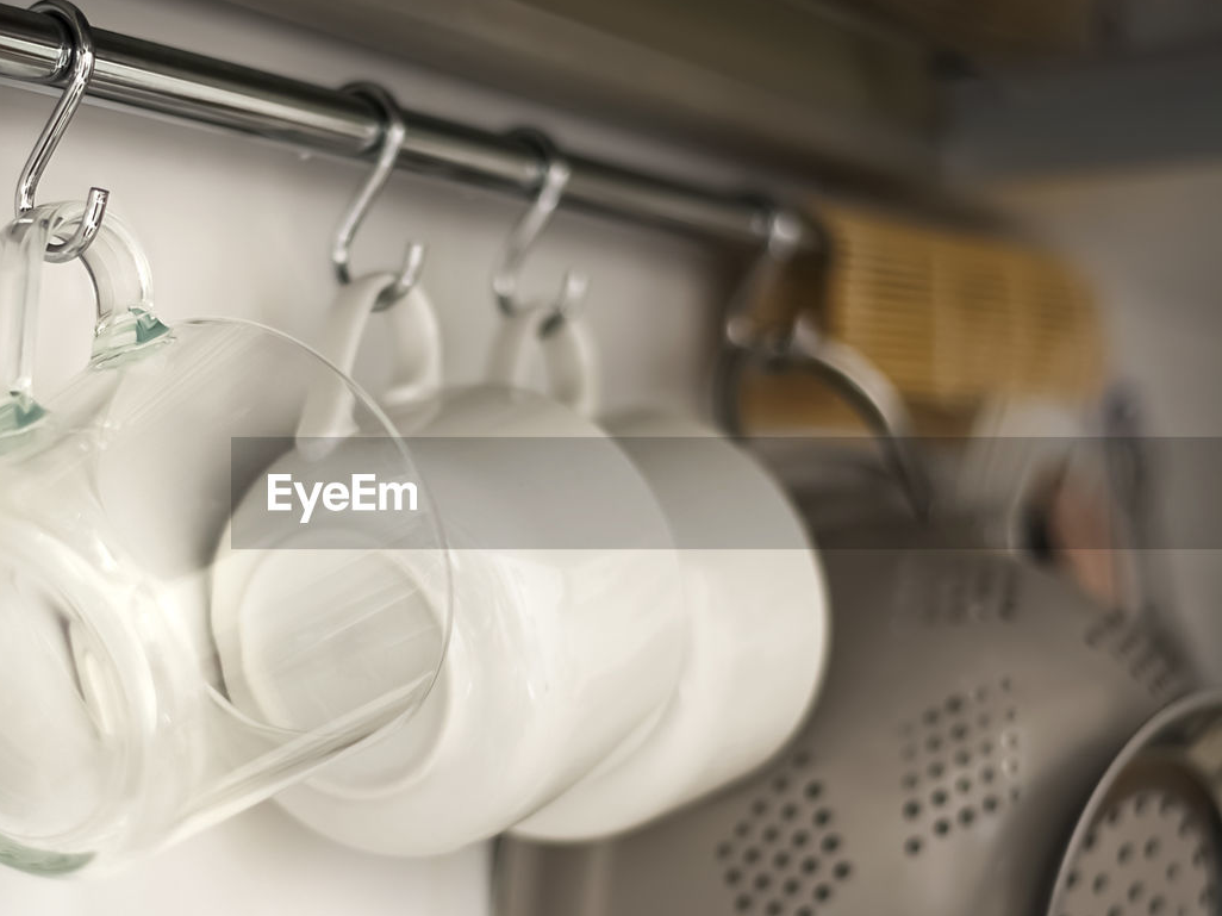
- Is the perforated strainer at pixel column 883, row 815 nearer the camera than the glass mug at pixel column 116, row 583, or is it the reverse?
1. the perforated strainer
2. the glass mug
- 2. the glass mug
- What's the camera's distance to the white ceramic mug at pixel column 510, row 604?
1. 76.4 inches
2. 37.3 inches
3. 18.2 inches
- 3. 18.2 inches
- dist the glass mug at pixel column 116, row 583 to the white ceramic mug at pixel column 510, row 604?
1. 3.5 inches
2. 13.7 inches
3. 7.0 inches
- 1. 3.5 inches
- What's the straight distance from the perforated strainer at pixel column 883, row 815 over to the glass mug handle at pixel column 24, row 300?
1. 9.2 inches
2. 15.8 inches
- 1. 9.2 inches
